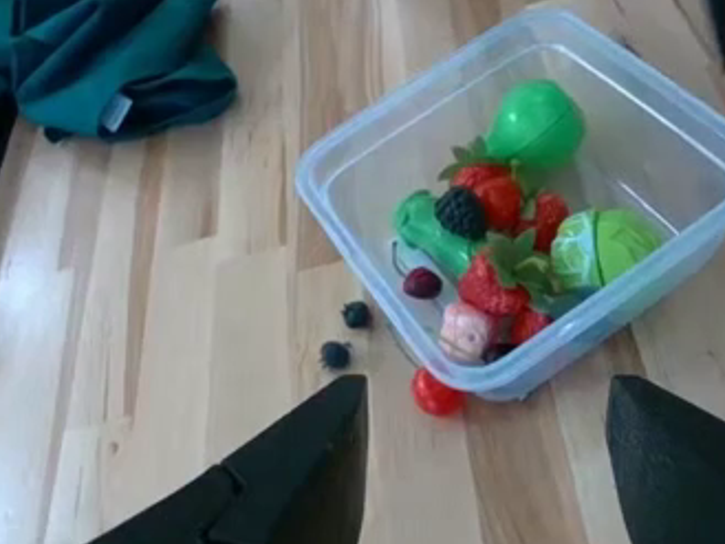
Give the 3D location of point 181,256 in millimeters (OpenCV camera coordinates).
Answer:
(-109, -9, 451)

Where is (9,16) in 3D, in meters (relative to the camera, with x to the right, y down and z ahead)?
(-0.268, -0.196, 0.579)

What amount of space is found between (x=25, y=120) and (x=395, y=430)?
1.365ft

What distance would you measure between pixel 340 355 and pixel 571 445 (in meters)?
0.125

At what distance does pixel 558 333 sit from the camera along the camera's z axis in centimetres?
27.0

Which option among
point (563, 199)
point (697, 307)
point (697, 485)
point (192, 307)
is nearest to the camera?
point (697, 485)

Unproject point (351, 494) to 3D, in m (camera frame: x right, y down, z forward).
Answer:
(-0.001, 0.028, 0.090)

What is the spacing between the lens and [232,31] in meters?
0.563

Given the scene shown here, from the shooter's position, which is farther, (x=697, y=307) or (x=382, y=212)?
(x=382, y=212)

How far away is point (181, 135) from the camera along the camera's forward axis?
0.516m

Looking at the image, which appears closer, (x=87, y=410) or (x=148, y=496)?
(x=148, y=496)

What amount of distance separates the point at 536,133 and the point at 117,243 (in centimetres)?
27.7

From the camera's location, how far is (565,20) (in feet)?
1.172

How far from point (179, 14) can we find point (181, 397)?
28.5 cm

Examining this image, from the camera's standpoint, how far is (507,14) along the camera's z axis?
47.4 centimetres

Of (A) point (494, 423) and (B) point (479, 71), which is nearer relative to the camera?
(A) point (494, 423)

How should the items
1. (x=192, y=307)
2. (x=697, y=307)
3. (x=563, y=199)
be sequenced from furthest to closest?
(x=192, y=307)
(x=563, y=199)
(x=697, y=307)

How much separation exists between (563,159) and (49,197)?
1.178ft

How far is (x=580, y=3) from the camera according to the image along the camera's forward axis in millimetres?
456

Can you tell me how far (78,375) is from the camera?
16.79 inches

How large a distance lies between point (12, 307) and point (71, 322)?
0.052m

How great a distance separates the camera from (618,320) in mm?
312

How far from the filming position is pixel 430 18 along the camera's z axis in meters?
0.497
